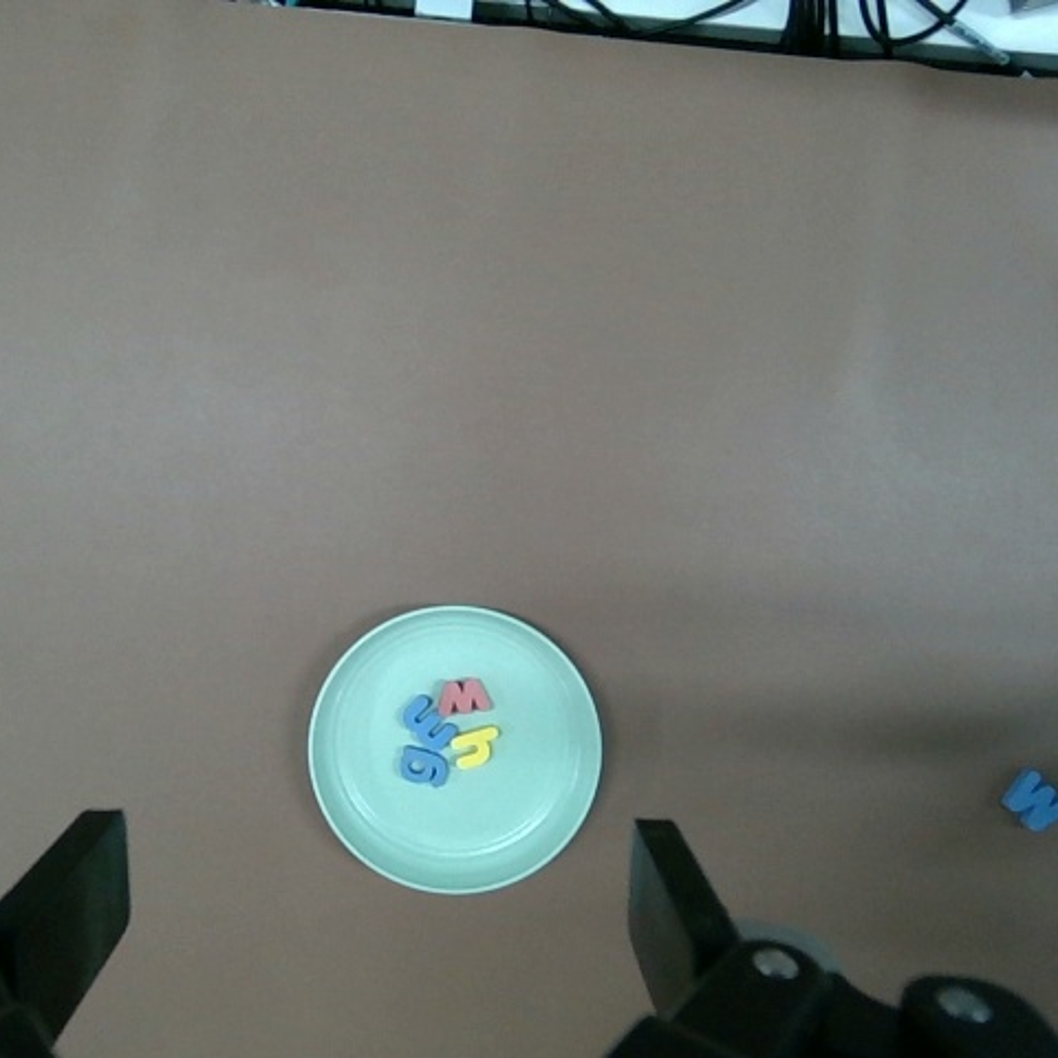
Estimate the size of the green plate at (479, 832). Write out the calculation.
True size ≈ 19.9 cm
Edges: (309, 750), (600, 750)
Size in the image = 600 - 309 = 291 px
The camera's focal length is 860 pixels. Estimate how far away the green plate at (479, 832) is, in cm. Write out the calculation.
Distance from the camera = focal length * true size / size in the image = 860 * 19.9 / 291 = 58.8 cm
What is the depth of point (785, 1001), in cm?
9.8
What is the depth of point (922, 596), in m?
0.599
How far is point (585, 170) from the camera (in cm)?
59.1
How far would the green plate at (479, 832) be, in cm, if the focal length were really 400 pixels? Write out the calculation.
Distance from the camera = focal length * true size / size in the image = 400 * 19.9 / 291 = 27.4 cm
